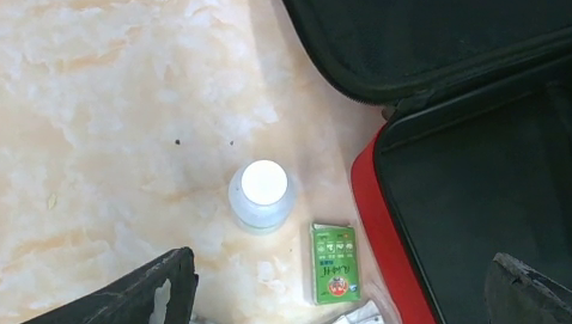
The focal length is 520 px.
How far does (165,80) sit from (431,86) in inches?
8.53

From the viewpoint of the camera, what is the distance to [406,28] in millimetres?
385

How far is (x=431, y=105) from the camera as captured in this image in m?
0.366

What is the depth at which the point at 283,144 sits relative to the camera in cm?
43.6

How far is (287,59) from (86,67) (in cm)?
16.3

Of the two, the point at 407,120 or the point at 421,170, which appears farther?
the point at 421,170

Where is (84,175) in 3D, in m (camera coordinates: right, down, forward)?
(-0.156, 0.011, 0.418)

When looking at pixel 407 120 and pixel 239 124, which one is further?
pixel 239 124

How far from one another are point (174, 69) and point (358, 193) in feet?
0.601

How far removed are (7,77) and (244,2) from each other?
199 millimetres

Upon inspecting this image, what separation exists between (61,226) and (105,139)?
0.075 meters

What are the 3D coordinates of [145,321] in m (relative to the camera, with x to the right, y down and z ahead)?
(-0.030, 0.034, 0.112)

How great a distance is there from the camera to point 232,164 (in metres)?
0.429

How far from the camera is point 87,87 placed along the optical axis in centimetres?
43.5

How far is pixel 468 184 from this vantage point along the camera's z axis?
430 millimetres

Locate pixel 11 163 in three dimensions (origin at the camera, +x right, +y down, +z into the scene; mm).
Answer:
(-209, 2, 416)

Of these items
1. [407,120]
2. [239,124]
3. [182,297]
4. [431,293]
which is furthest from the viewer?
[239,124]

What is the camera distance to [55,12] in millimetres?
448

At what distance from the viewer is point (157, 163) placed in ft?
1.393

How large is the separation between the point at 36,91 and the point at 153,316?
0.366m

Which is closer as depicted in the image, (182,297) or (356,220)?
(182,297)

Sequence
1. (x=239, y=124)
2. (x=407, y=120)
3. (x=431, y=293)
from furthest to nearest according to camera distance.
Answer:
(x=239, y=124)
(x=407, y=120)
(x=431, y=293)

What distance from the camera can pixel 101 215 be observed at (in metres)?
0.412
